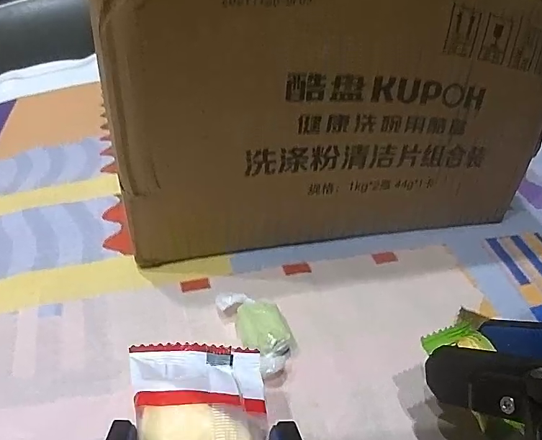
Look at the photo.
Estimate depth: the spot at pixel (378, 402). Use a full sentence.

Looking through the camera, the spot at pixel (378, 402) is about 0.158 m away.

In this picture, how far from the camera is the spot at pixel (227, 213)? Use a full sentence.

Seen from the camera, the spot at pixel (227, 213) lies at a depth of 0.200 m.

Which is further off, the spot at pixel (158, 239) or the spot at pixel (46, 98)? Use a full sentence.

Of the spot at pixel (158, 239) and the spot at pixel (46, 98), the more distant from the viewpoint is the spot at pixel (46, 98).

